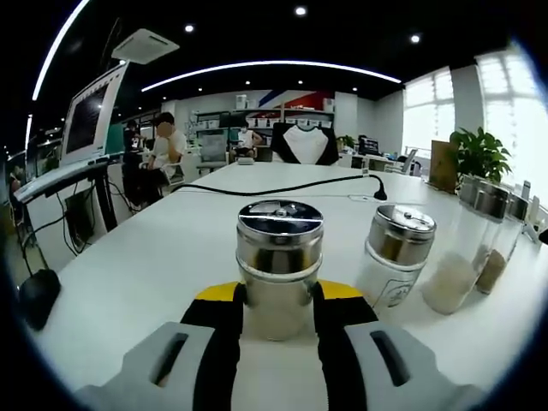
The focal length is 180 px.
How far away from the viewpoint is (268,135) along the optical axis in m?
4.801

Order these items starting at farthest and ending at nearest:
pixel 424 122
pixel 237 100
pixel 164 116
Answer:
pixel 237 100 > pixel 424 122 > pixel 164 116

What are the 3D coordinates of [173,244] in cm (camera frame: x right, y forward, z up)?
(-13.6, 19.7, -5.2)

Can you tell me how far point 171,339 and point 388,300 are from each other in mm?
117

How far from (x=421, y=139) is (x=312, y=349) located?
4.022 meters

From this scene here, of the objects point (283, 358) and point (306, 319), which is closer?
point (283, 358)

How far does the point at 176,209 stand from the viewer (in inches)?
11.96

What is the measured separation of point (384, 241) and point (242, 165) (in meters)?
0.811

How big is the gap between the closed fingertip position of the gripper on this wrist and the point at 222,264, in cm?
7.8

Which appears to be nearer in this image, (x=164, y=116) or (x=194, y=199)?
(x=194, y=199)

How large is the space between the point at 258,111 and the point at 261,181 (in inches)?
192.89

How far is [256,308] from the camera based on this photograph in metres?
0.088

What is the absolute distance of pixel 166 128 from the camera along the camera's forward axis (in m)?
1.455

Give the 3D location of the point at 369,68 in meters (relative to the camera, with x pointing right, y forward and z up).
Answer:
(1.977, 2.763, 2.961)

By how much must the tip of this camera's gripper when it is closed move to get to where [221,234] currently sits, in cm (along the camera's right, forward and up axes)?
(-7.6, 10.8, 0.9)

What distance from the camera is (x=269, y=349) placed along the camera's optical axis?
0.294 feet

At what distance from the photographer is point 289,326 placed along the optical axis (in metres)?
0.091

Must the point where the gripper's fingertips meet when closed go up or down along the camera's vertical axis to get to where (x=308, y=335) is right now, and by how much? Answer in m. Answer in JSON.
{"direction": "down", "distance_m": 0.043}

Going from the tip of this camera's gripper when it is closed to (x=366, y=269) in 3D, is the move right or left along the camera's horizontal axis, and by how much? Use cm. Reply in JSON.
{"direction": "right", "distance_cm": 5.7}

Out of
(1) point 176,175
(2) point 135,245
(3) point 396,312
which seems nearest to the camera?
(3) point 396,312

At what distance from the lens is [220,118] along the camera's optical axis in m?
3.467

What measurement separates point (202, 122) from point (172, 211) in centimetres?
552.9

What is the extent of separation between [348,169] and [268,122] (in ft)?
14.491

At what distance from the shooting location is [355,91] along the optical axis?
4.213 metres

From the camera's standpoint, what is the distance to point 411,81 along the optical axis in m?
2.447

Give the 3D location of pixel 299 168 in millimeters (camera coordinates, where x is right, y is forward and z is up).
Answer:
(91, 822, 163)

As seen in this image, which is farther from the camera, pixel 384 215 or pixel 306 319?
pixel 306 319
